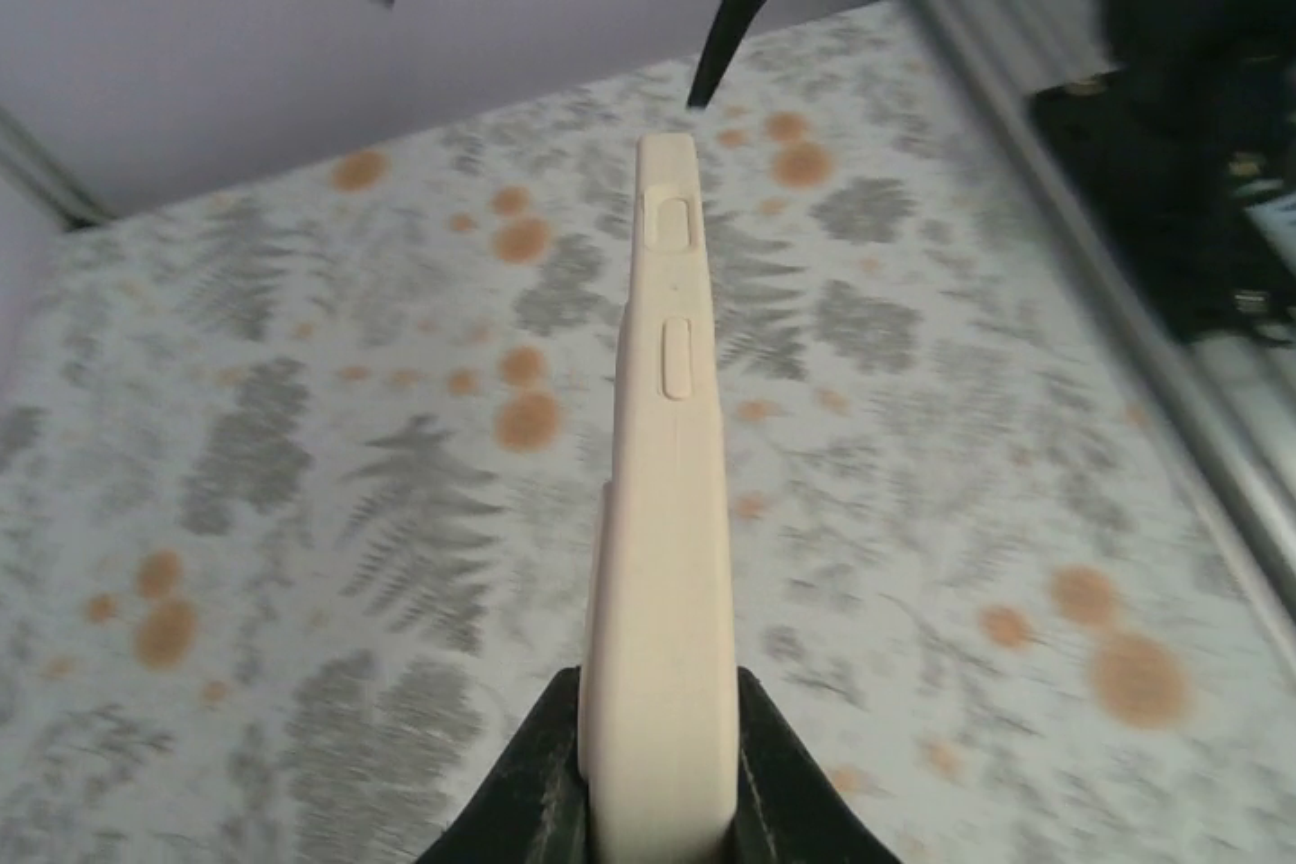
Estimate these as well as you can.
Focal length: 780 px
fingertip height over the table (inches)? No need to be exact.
The tips are 11 in up.
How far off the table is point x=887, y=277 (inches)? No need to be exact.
It's 0 in up.
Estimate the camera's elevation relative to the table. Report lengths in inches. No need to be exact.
The camera is at 15 in.
